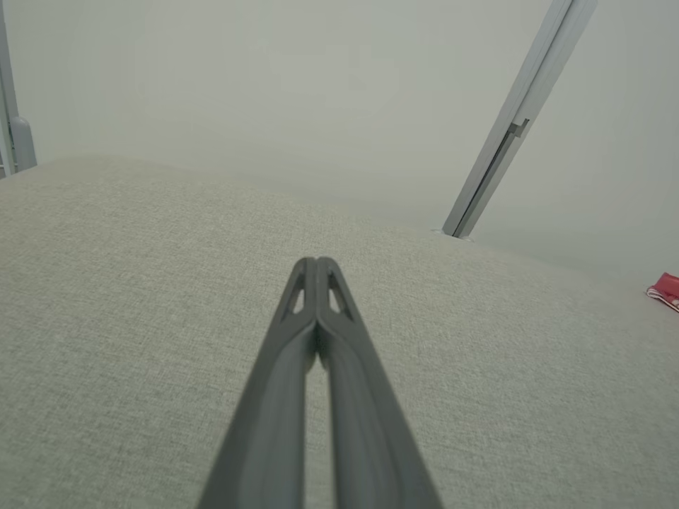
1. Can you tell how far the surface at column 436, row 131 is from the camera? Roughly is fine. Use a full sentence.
The distance from the camera to the surface at column 436, row 131 is 26 inches.
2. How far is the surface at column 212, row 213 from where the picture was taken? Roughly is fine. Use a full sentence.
The picture puts the surface at column 212, row 213 at a depth of 14 inches.
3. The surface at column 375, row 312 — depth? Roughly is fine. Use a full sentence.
From the lens, the surface at column 375, row 312 is about 11 inches away.
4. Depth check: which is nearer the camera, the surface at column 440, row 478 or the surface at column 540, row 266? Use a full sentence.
Depth-wise, of the surface at column 440, row 478 and the surface at column 540, row 266, the nearer is the surface at column 440, row 478.
